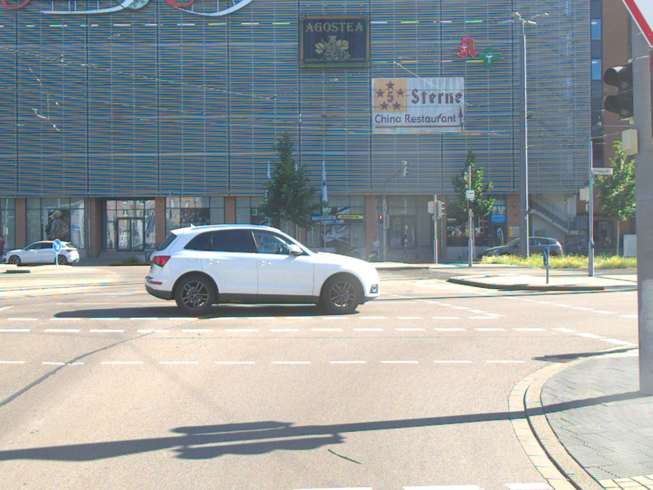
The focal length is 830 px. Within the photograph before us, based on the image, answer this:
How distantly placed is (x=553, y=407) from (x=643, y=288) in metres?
16.3

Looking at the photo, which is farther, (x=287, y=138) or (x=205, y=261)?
(x=287, y=138)

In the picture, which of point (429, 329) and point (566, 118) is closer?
point (429, 329)

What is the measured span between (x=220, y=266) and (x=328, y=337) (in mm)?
3775

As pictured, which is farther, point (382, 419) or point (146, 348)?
point (146, 348)

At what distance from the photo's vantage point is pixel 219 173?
62.2 metres

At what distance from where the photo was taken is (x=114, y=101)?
6187 cm

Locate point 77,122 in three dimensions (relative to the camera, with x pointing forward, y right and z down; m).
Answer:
(61.58, -18.90, -8.86)

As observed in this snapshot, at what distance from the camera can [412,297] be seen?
1980 centimetres

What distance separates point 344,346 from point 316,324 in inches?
91.2

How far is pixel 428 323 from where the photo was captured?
14213 millimetres

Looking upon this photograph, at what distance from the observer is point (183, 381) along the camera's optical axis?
28.5 ft

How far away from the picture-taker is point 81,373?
29.3 ft

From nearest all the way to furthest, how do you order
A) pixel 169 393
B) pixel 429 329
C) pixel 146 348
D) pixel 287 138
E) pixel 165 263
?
1. pixel 169 393
2. pixel 146 348
3. pixel 429 329
4. pixel 165 263
5. pixel 287 138

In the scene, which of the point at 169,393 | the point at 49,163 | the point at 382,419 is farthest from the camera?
the point at 49,163

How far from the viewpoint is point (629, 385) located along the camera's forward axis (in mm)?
8562

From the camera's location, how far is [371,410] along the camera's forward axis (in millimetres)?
7512

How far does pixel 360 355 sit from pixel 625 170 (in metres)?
49.3

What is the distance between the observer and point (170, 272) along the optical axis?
1545cm

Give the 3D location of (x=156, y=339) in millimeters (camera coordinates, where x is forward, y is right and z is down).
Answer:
(11900, -2469, 1304)

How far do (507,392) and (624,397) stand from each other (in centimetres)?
112

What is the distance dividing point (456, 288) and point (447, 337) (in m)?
10.5

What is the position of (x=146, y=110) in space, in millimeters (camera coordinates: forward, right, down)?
(62263, -13719, -9771)
